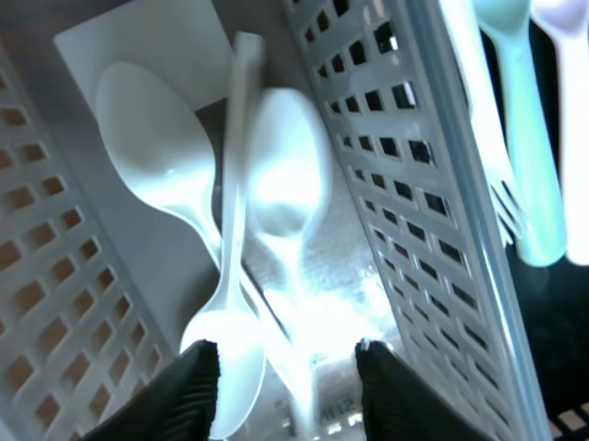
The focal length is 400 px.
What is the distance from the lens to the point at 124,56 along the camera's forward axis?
14.9 cm

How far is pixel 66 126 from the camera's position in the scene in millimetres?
153

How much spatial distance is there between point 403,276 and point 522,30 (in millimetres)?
106

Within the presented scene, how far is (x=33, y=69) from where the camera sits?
5.77 inches

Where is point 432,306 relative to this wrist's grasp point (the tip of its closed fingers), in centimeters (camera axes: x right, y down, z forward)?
(4.9, -0.5, 3.9)

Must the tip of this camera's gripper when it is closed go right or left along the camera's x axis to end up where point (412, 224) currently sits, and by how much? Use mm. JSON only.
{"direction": "right", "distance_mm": 39}

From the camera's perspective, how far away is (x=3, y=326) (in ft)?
0.323

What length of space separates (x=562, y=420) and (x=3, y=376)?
23.1cm

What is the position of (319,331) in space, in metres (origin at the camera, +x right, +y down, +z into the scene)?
(0.012, 0.053, 0.189)

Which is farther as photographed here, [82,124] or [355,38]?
[82,124]

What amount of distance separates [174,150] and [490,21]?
132 millimetres

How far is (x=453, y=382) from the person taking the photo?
14.8cm

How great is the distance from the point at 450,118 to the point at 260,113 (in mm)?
90

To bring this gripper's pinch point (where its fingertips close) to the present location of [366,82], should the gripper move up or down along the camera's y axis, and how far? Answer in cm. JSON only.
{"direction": "up", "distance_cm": 7.1}

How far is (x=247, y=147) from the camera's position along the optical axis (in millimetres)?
159

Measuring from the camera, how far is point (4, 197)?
0.381 ft

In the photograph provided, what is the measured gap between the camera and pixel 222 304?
0.569ft

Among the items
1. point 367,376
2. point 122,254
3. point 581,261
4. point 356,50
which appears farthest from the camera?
point 581,261

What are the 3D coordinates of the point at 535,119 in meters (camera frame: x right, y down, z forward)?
(0.099, -0.042, 0.165)

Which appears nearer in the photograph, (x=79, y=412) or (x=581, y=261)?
(x=79, y=412)

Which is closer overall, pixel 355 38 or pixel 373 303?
pixel 355 38

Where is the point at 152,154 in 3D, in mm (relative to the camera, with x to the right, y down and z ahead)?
(-57, -26, 159)

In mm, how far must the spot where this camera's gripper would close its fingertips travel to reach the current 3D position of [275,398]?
116

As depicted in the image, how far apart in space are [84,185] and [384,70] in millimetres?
127

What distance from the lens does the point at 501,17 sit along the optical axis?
15.3 centimetres

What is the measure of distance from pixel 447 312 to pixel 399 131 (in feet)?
0.193

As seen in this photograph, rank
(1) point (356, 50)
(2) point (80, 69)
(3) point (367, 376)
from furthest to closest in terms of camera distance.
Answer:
1. (2) point (80, 69)
2. (1) point (356, 50)
3. (3) point (367, 376)
